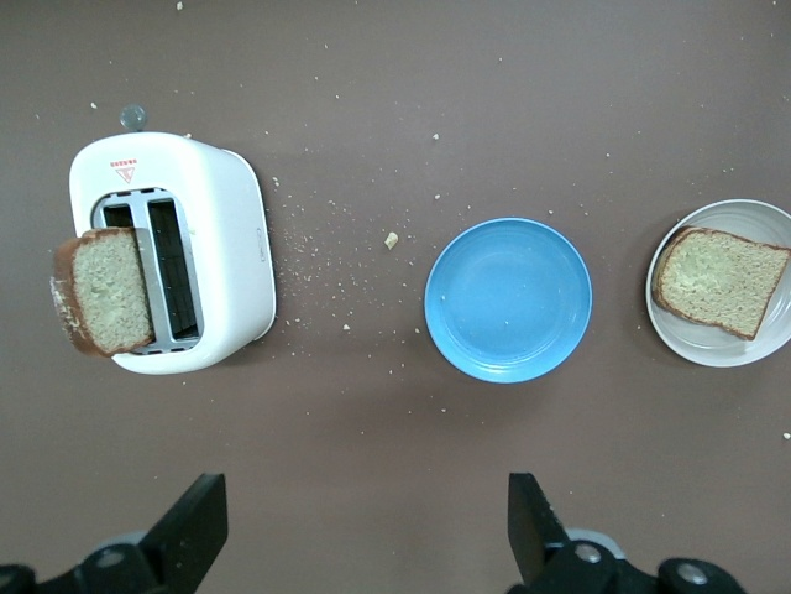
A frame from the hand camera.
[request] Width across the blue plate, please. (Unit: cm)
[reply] Maybe 19.4 centimetres.
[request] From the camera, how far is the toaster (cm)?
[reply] Its depth is about 42.0 centimetres.
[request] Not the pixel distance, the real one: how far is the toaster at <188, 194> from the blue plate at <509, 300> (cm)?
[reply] That's roughly 36.9 centimetres.
